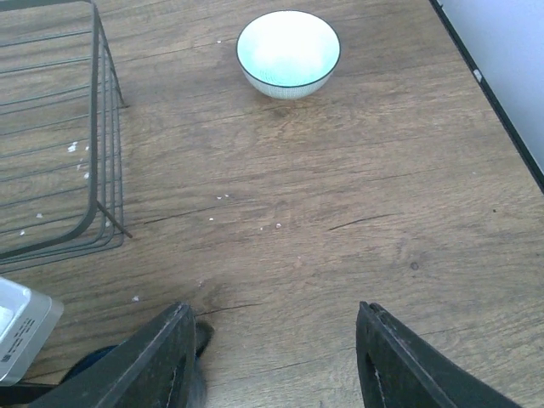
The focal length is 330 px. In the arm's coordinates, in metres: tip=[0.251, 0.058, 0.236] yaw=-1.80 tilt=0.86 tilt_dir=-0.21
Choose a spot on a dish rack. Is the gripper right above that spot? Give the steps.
Dish rack: pixel (61, 99)
Where the gripper would land: (281, 342)
Error right in the image ≈ -0.271 m
Error up in the image ≈ 0.275 m
Image right, in the arm's axes = (cos(yaw), sin(yaw)) = (cos(-1.80), sin(-1.80)) = (-0.227, -0.974)
Image up, in the arm's axes = (-sin(yaw), cos(yaw)) = (0.974, -0.227)
Move = error right × image right + error up × image up = -0.271 × (-0.227, -0.974) + 0.275 × (0.974, -0.227) = (0.329, 0.202) m
New position = tip + move = (0.251, 0.058) + (0.329, 0.202) = (0.580, 0.260) m
Length of the move = √(0.329² + 0.202²) = 0.386 m
Lined up (within 0.02 m)? 0.386 ≥ 0.02, so no
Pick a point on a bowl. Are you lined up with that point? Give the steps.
Bowl: pixel (287, 50)
Where the gripper would land: (281, 342)
Error right in the image ≈ 0.009 m
Error up in the image ≈ 0.321 m
Image right, in the arm's axes = (cos(yaw), sin(yaw)) = (cos(-1.80), sin(-1.80)) = (-0.227, -0.974)
Image up, in the arm's axes = (-sin(yaw), cos(yaw)) = (0.974, -0.227)
Move = error right × image right + error up × image up = 0.009 × (-0.227, -0.974) + 0.321 × (0.974, -0.227) = (0.311, -0.082) m
New position = tip + move = (0.251, 0.058) + (0.311, -0.082) = (0.562, -0.024) m
Length of the move = √(0.311² + (-0.082)²) = 0.322 m
Lined up (within 0.02 m)? 0.322 ≥ 0.02, so no
